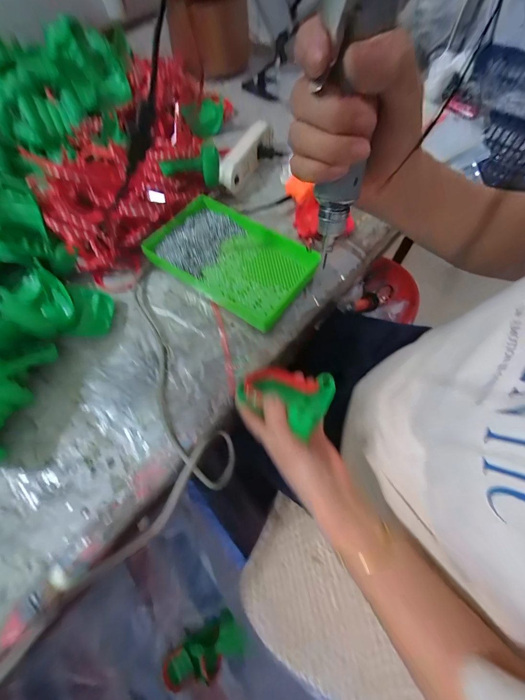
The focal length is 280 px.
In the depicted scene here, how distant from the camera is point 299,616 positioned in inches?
17.86

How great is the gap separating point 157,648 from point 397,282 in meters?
1.30

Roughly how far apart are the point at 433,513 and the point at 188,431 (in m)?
0.27

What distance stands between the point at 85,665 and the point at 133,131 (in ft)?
3.91

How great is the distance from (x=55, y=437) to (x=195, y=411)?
0.18 m

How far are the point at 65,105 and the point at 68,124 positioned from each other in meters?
0.03

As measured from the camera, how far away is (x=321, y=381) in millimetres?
340

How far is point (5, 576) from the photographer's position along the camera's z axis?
0.29 metres

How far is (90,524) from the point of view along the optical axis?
1.025 ft

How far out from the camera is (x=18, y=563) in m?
0.29

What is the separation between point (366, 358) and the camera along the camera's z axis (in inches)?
19.72

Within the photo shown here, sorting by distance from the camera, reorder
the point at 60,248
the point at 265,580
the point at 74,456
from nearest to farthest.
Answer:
1. the point at 74,456
2. the point at 60,248
3. the point at 265,580

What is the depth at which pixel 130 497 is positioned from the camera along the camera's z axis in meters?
0.32

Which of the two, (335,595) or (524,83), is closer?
(335,595)

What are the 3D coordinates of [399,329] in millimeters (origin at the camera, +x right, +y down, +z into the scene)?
(247, -38, 500)

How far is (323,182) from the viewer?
0.616 feet

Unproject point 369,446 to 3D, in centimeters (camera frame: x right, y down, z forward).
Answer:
(14.0, 12.7, 36.1)

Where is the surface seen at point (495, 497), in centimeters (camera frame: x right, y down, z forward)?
(14.1, 8.9, 16.8)

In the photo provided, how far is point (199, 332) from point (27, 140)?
50.7 centimetres

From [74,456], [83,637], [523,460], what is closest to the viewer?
[523,460]

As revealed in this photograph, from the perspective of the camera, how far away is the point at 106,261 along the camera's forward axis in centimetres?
43.0

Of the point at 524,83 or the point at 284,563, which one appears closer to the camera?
the point at 284,563

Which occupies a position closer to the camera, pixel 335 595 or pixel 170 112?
pixel 335 595
